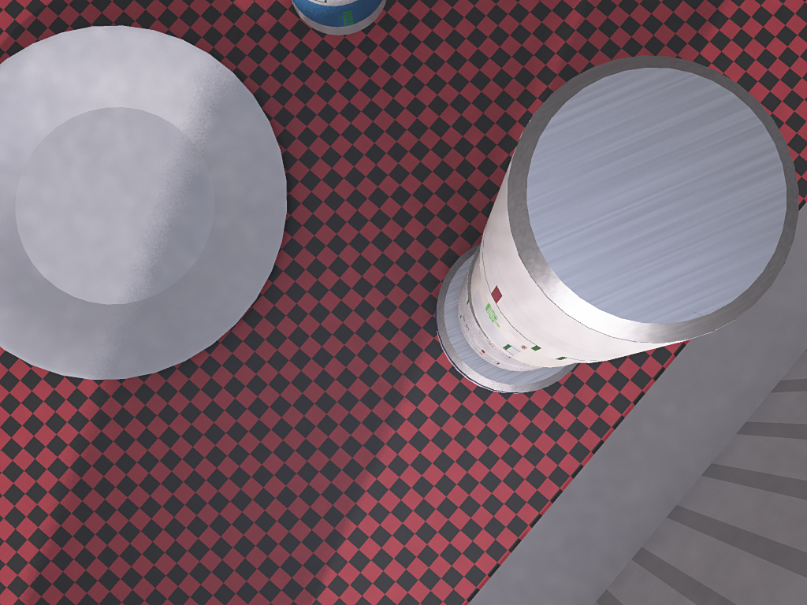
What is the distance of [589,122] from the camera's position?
10.43 inches

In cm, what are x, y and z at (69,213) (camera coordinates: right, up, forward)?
(-18.9, 5.0, 66.7)

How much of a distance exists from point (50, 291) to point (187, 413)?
0.10 meters

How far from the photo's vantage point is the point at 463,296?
1.822 feet

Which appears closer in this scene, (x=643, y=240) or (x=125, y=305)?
(x=643, y=240)

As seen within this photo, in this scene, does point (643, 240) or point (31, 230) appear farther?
point (31, 230)

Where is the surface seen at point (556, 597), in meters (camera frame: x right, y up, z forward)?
(0.162, -0.312, 1.249)

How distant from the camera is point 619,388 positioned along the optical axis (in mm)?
659

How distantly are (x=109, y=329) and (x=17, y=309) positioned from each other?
0.05 meters

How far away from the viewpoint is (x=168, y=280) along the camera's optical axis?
663 millimetres

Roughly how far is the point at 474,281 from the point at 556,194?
0.21 meters

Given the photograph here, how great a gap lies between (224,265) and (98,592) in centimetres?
19.4

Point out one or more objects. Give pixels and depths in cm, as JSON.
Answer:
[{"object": "plate", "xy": [130, 202], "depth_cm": 66.7}]

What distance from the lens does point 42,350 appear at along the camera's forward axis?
0.65 metres

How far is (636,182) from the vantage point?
0.26m

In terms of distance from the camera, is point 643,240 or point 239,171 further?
point 239,171

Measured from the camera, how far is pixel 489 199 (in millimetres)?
669

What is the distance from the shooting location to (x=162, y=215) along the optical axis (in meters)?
0.67
